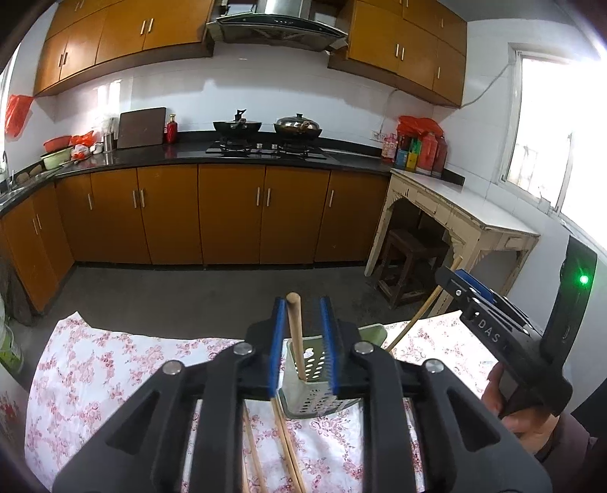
- Looking at this photo, what's the depth of point [332, 434]?
- Roughly 26 cm
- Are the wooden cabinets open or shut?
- Shut
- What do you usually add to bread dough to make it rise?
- Yeast
- What's the camera depth reading for point [198, 237]?
- Roughly 134 cm
- distance from camera to point [275, 70]?
- Roughly 136 cm
- what is distance of the green perforated utensil holder located at [319, 383] to the camera
- Roughly 21 cm
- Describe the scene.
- A kitchen with brown wooden cabinets and a dark countertop curves around the room, with two pans on the stove. In front is a table with a pink floral cloth, where a perforated holder and several wooden sticks are visible. A hand holds a black gripper device on the right, beneath a bright window.
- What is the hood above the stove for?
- It draws away smoke, steam and smells from cooking.
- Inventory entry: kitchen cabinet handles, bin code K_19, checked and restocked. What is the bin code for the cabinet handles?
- The bin code for the cabinet handles is K_19.
